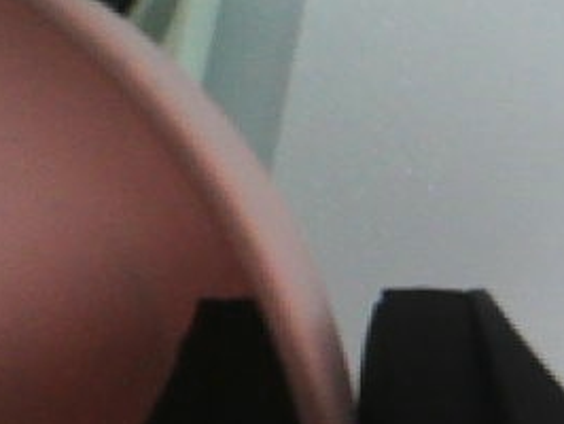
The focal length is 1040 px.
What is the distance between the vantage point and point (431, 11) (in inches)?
14.02

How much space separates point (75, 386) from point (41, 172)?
0.031 meters

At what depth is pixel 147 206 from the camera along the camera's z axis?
0.457 ft

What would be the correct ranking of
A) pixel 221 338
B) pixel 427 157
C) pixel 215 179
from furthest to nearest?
pixel 427 157 → pixel 215 179 → pixel 221 338

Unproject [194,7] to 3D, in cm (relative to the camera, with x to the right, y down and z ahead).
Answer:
(-2.6, -6.1, 30.8)

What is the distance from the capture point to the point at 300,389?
0.307ft

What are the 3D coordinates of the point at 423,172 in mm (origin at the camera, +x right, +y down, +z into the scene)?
(46, -13, 341)

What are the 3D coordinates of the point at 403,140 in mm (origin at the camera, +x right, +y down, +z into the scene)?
(40, -23, 345)

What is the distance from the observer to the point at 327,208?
13.48 inches

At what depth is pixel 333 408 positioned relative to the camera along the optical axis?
0.308 feet

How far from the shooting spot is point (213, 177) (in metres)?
0.134

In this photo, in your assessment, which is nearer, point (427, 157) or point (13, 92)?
point (13, 92)

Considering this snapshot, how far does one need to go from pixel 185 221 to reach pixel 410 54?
229 millimetres

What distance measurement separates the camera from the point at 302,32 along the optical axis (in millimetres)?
362

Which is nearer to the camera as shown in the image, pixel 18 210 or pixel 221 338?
pixel 221 338

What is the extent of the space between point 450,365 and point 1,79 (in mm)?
70

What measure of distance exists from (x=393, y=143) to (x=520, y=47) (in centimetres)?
5.5

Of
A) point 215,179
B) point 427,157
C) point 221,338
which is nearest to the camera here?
point 221,338

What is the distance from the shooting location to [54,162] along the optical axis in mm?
141

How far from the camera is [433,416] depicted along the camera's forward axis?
95 millimetres

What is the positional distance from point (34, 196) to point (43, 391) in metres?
0.029

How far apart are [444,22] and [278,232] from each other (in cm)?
24.5
